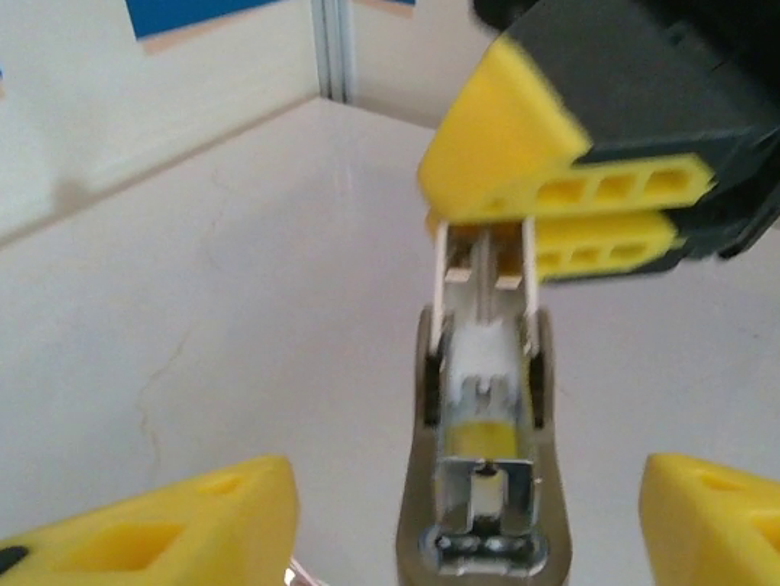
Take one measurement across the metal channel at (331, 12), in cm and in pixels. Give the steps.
Actual span ≈ 5.0 cm
Edges: (312, 14), (349, 11)
Span in pixels = √((349 - 312)² + (14 - 11)²) = 37 px
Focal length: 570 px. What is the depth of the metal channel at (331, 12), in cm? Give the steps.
Depth = focal length · actual span / span in pixels = 570 · 5.0 / 37 = 77.0 cm
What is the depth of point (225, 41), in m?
0.657
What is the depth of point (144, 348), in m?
0.408
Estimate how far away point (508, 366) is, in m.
0.113
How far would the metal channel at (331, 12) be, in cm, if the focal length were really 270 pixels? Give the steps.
Depth = focal length · actual span / span in pixels = 270 · 5.0 / 37 = 36.5 cm
